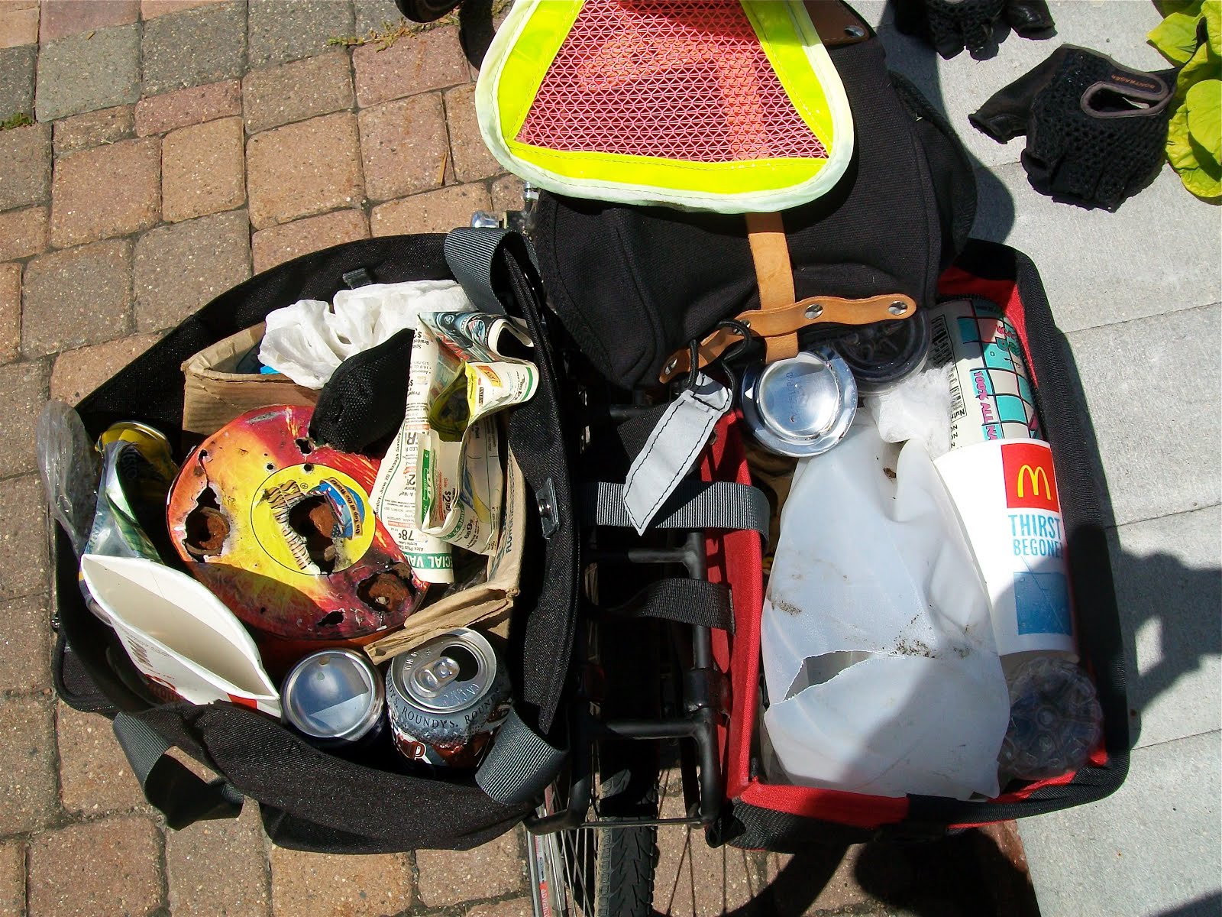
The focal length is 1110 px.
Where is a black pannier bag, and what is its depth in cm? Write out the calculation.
Location: (264, 743)
Endpoints: (299, 847), (415, 235)
Span in the image = sqrt((415 - 299)**2 + (847 - 235)**2) = 623 px
Physical span ~ 34.1 cm
Depth = focal length * physical span / span in the image = 1110 * 34.1 / 623 = 60.8 cm
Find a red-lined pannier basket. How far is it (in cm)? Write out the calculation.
Location: (1087, 582)
Endpoints: (793, 851), (1067, 348)
Span in the image = sqrt((1067 - 793)**2 + (851 - 348)**2) = 573 px
Physical span ~ 33.7 cm
Depth = focal length * physical span / span in the image = 1110 * 33.7 / 573 = 65.3 cm
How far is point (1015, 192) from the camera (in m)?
0.943
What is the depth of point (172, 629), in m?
0.626
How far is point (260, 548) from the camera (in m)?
0.659
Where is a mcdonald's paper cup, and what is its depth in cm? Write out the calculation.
Location: (1014, 539)
Endpoints: (990, 444), (1044, 649)
Span in the image = sqrt((1044 - 990)**2 + (649 - 444)**2) = 212 px
Physical span ~ 13.1 cm
Depth = focal length * physical span / span in the image = 1110 * 13.1 / 212 = 68.6 cm
